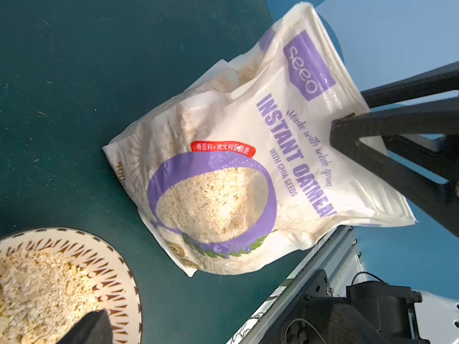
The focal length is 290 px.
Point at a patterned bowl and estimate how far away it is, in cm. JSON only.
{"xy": [91, 253], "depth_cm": 17.9}
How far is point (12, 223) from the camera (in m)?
0.194
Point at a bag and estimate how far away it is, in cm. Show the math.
Position in the image: (239, 184)
Edges: (205, 73), (300, 249)
Apparent size = sqrt((300 - 205)^2 + (249 - 73)^2) = 200 px
Actual size: about 13.1 cm
Distance = focal length * actual size / apparent size = 290 * 13.1 / 200 = 19.0 cm
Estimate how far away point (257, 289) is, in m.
0.366
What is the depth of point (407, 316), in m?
0.331
